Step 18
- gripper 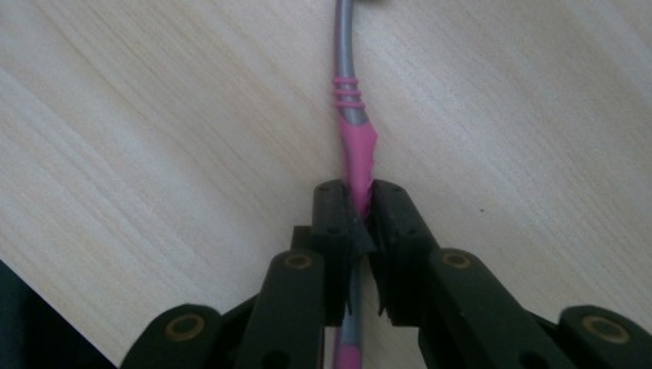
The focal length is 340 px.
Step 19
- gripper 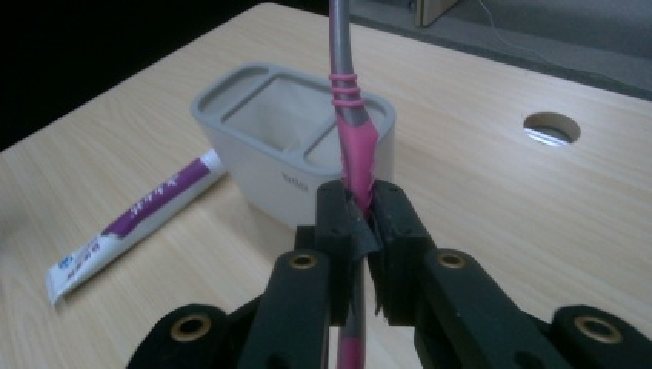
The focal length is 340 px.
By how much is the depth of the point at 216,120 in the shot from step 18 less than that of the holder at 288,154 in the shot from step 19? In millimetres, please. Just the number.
90

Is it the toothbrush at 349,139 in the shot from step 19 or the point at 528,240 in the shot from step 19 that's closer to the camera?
toothbrush at 349,139 in the shot from step 19

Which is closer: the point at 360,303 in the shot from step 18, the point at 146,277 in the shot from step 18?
point at 360,303 in the shot from step 18

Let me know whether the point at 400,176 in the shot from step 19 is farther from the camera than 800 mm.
no

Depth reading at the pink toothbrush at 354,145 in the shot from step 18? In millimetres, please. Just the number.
92

